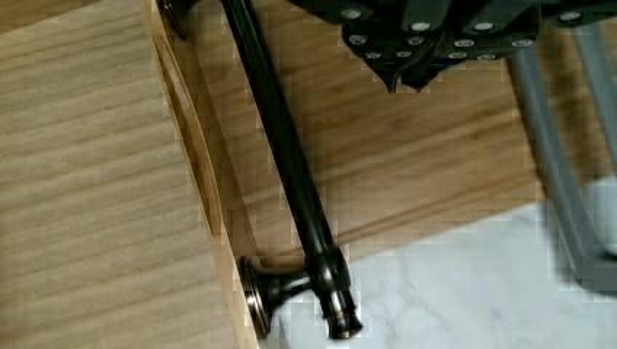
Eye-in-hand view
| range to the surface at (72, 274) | 0.371 m |
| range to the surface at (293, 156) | 0.315 m |
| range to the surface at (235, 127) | 0.384 m |
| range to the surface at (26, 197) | 0.379 m |
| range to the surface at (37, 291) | 0.369 m |
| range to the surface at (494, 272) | 0.369 m |
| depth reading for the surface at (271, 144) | 0.321 m |
